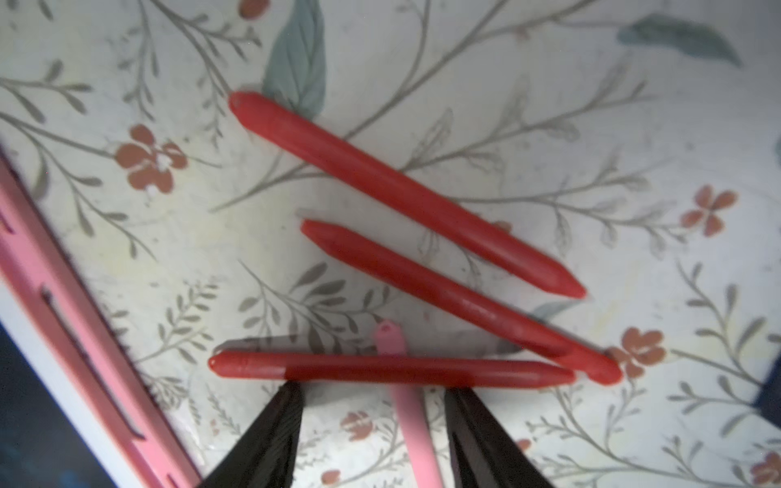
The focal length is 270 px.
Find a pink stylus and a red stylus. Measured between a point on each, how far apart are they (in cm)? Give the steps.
Pink stylus: pixel (408, 421), depth ≈ 9.8 cm
Red stylus: pixel (393, 370), depth ≈ 9.0 cm
Gap across the image ≈ 2.2 cm
Depth gap = 9.8 - 9.0 = 0.8 cm
Total distance = √(gap across the image² + depth gap²) = √(2.2² + 0.8²) = 2.3 cm
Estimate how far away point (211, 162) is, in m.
0.078
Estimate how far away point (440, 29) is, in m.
0.071
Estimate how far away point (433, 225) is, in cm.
8.0
